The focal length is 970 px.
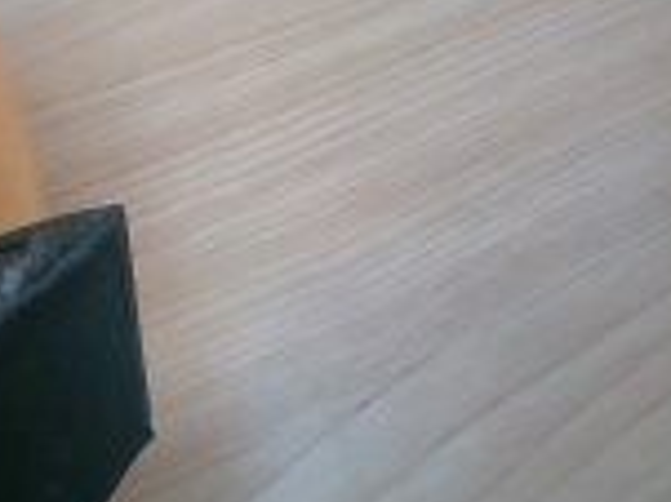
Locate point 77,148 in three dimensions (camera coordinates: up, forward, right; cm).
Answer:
(2.0, 20.1, -4.9)

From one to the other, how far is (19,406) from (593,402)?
102 millimetres

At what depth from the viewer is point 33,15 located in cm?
22.1

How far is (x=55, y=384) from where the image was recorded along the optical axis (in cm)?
8.0

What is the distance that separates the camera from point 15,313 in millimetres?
76

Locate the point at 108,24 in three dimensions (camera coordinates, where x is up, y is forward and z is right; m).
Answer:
(0.048, 0.215, -0.047)

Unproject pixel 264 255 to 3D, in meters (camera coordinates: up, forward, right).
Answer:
(-0.001, 0.181, -0.012)

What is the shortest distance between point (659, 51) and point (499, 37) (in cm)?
3.2

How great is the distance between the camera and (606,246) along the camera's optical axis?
0.545 ft

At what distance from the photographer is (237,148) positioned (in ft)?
0.633

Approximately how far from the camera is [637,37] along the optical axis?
0.609 feet

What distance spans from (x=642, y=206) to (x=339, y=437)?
67 millimetres

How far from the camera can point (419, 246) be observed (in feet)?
0.572

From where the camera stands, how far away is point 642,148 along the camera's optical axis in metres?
0.174

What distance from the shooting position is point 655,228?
0.544 feet

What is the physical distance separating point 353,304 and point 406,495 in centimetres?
3.5

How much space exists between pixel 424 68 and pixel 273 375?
6.8cm

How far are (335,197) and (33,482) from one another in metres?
0.112
